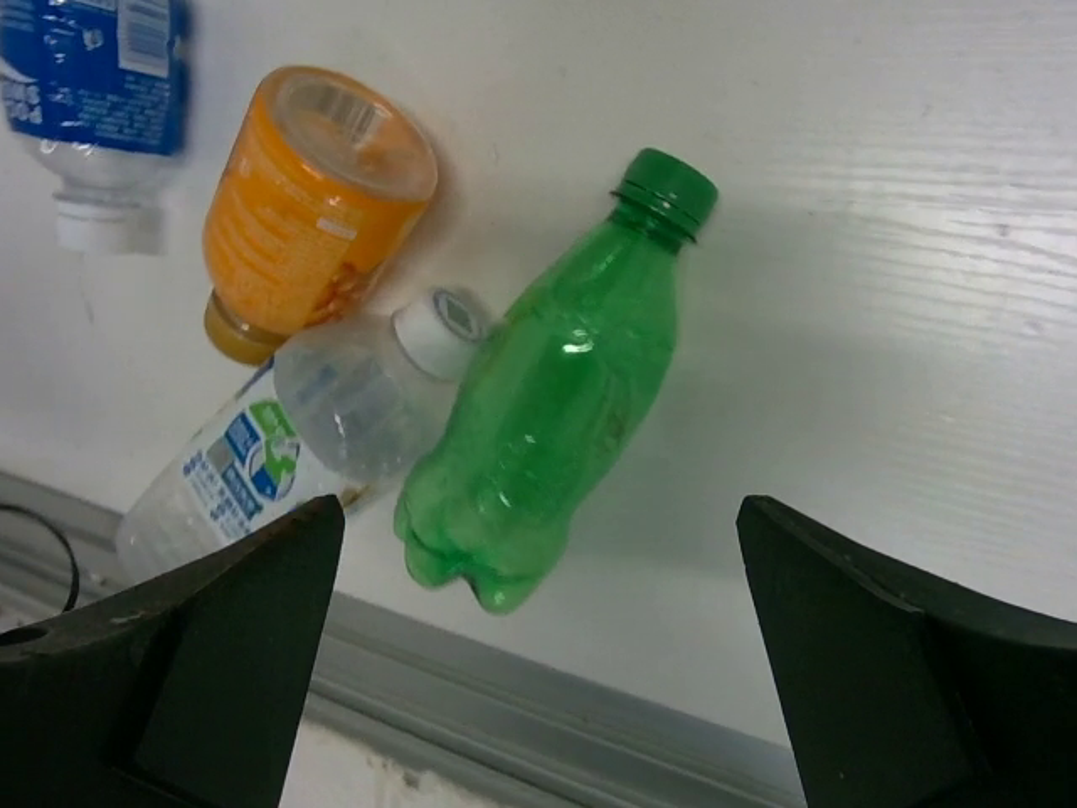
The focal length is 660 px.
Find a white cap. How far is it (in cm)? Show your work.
Location: (443, 324)
Edge pixels: (405, 308), (477, 349)
Apparent span = √((477 − 405)² + (349 − 308)²) = 83 px
Real span ≈ 2.8 cm
Distance = focal length × real span / apparent span = 660 × 2.8 / 83 = 22.3 cm
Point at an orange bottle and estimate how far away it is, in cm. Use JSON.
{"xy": [330, 172], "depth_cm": 19.9}
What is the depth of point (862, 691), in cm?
9.1
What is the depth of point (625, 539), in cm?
25.9
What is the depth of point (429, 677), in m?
0.313
